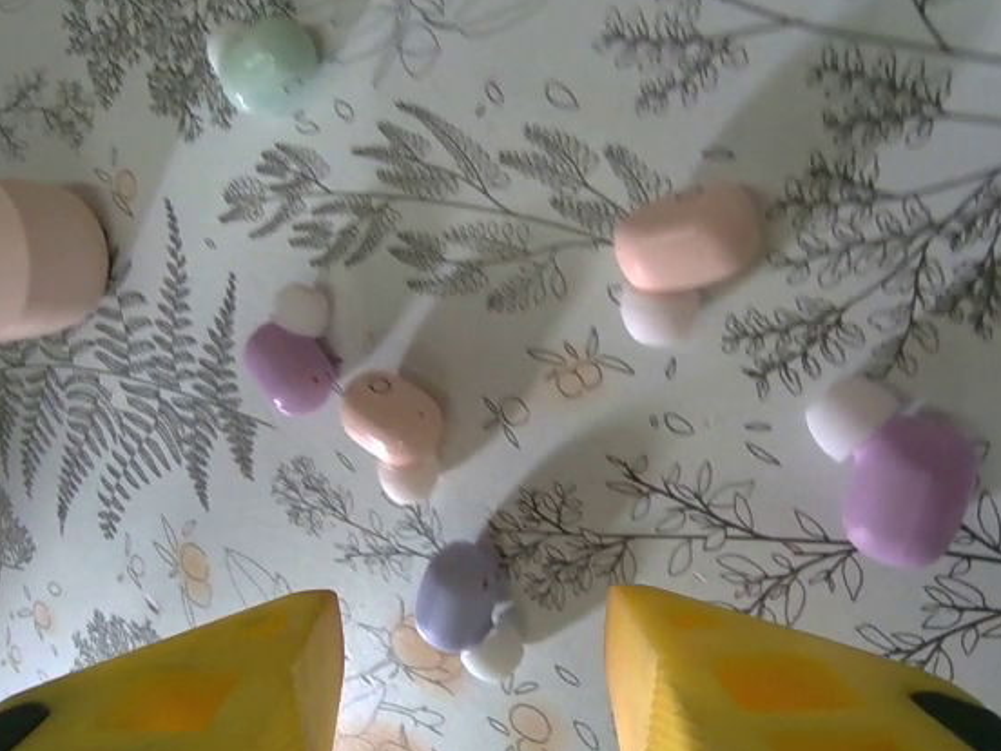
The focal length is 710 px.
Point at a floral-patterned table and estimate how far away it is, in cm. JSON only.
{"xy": [896, 82], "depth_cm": 10.0}
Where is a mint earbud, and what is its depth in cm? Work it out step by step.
Location: (265, 64)
Edges: (218, 78), (317, 57)
Size in the image = sqrt((317 - 218)^2 + (78 - 57)^2) = 101 px
Actual size: about 2.1 cm
Distance from the camera = focal length * actual size / size in the image = 710 * 2.1 / 101 = 14.8 cm
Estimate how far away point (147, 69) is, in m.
0.17
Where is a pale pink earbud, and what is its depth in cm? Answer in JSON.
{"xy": [394, 418], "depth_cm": 13.4}
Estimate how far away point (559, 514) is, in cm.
13.4
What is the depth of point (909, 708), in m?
0.06
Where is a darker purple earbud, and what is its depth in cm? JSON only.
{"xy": [289, 363], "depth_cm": 14.6}
